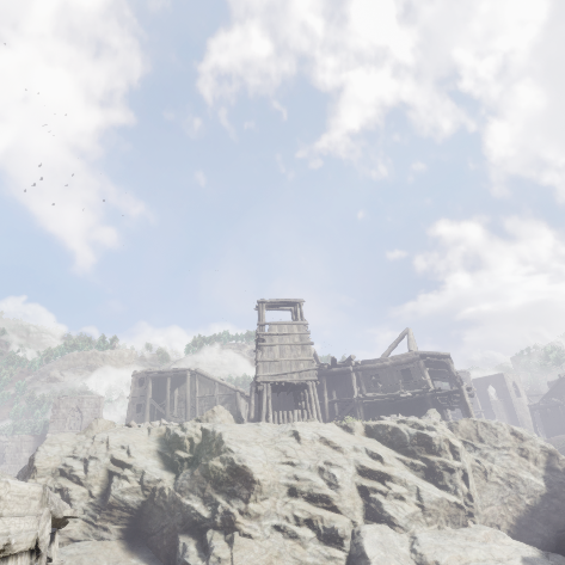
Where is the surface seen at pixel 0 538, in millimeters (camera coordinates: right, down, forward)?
(-3218, 2950, 4171)

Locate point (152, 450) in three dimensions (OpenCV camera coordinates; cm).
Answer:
(-525, 687, 1499)

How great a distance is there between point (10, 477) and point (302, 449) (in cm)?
1087

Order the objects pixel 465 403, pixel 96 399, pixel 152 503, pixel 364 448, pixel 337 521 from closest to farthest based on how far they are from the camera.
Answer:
pixel 337 521 < pixel 152 503 < pixel 364 448 < pixel 465 403 < pixel 96 399

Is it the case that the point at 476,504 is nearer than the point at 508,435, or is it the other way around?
the point at 476,504

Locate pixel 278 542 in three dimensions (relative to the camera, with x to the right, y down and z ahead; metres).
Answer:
(-0.15, 8.06, 11.69)

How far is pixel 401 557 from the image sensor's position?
11.8 m

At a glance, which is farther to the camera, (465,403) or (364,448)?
(465,403)

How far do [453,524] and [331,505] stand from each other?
5.84 metres

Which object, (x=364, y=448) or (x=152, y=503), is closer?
(x=152, y=503)

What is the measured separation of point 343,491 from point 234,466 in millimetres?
3943

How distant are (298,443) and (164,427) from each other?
6.02m

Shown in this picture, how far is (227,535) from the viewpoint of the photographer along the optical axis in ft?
37.8

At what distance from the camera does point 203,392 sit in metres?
42.6

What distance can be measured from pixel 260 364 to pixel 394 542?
1288 centimetres

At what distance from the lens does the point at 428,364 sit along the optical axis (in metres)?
32.7

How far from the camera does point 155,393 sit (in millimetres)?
42863

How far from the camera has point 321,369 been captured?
31164mm

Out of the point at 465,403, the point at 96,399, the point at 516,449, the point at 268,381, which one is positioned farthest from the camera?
the point at 96,399

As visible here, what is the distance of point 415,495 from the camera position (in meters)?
14.5

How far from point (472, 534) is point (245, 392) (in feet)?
98.3

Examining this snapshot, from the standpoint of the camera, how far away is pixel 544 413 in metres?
55.7

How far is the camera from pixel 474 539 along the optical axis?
539 inches
